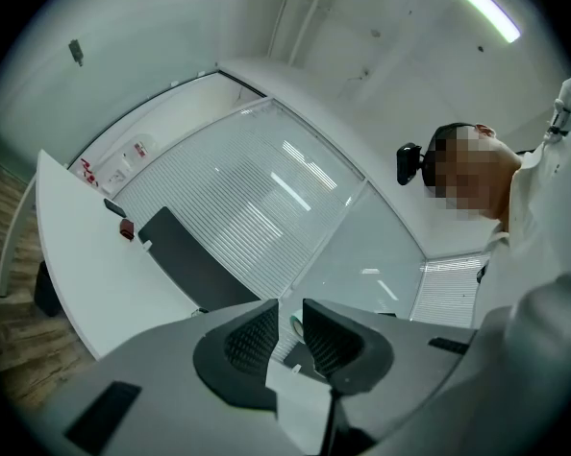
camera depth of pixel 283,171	102.9 cm.
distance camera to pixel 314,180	108.8 cm.
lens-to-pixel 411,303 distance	109.7 cm.
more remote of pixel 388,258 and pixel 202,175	Pixel 388,258.
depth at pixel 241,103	119.1 cm.
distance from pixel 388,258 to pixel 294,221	93.5 cm.
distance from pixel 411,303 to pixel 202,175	217.6 cm.
